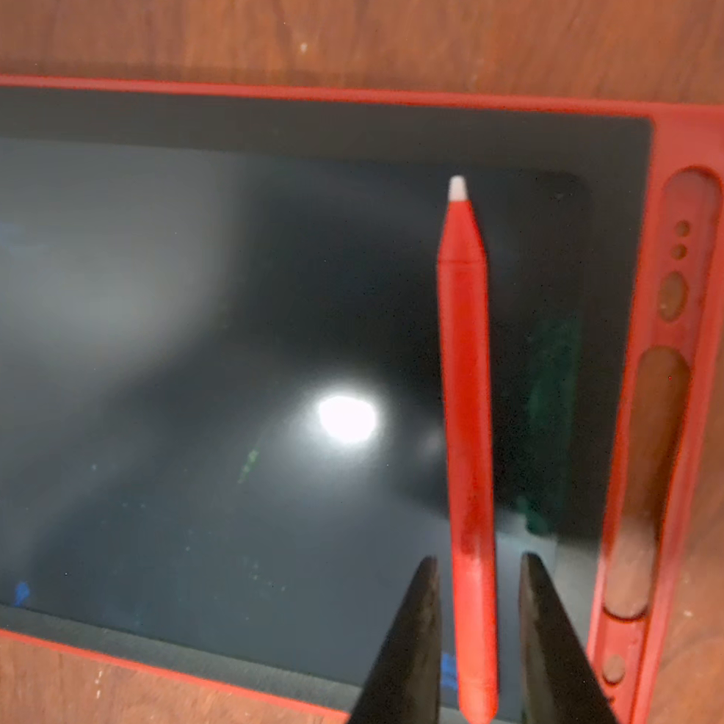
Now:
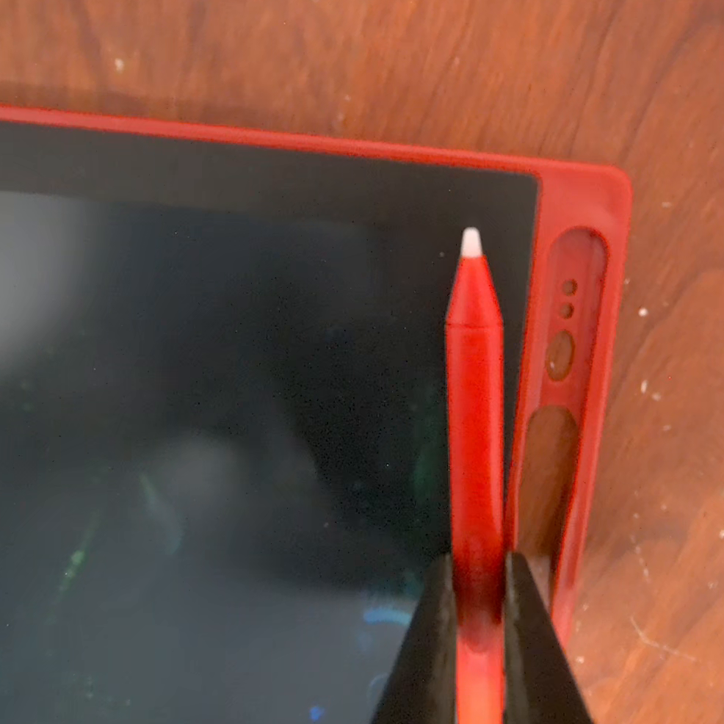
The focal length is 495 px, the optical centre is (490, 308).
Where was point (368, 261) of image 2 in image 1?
[495, 207]
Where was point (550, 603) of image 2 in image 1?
[658, 549]
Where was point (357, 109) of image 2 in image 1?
[490, 71]
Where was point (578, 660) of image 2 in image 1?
[686, 614]
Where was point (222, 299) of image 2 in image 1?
[373, 242]
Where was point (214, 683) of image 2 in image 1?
[352, 587]
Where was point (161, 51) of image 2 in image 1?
[335, 35]
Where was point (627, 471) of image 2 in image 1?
out of view
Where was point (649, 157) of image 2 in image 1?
out of view
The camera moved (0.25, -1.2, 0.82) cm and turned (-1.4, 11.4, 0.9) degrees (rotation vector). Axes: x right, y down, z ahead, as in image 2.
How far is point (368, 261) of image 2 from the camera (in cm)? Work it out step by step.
Same point in image 1: (495, 207)
Lens distortion: small
With the camera's turn undone = (495, 207) rotated by (1.4, -11.4, -0.9) degrees = (393, 193)
Shift in y = 193 − 261 = -68 px
Pixels from centre = 193 − 308 = -115 px
Depth = (focal length × move down − pixels from centre × move ahead) / shift = (495 × (-1.2) − (-115) × 0.82) / (-68) = (-594 − (-94.3)) / (-68) = -499.7 / (-68) = 7.3 cm
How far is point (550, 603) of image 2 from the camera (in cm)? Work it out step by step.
Same point in image 1: (658, 549)
Lens distortion: small, but non-square pixels can throw off triangulation
Depth by eye ≈ 10.0 cm
